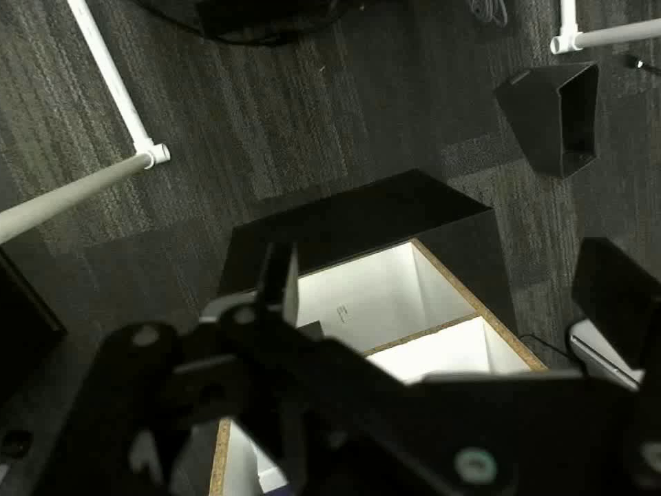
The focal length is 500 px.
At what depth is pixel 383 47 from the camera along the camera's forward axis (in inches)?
53.81

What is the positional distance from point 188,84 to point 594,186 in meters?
1.289

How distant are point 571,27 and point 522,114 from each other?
27.1cm

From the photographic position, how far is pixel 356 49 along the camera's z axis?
135.9 cm

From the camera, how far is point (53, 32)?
4.083 feet

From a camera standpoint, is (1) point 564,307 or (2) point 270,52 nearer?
(2) point 270,52

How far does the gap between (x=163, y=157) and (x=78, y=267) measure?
15.60 inches

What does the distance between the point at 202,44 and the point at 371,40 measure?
1.453 feet

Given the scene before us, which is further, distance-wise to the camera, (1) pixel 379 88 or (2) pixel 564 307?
(2) pixel 564 307

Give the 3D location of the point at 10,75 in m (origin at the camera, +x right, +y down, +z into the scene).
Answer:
(-0.763, -0.414, 1.262)

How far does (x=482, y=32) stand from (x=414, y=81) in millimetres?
237

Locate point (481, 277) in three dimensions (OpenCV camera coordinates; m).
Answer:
(0.310, 0.060, 1.010)

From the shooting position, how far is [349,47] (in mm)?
1355

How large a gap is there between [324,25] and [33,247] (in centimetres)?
97.1

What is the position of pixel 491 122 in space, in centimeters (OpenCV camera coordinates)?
(48.6, -37.8, 147.6)

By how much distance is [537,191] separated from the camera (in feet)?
5.152

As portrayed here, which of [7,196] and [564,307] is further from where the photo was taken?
[564,307]

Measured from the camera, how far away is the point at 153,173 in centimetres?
138.5

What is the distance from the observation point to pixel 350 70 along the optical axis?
54.07 inches

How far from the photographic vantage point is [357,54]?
1.363m

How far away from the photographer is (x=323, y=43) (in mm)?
1344
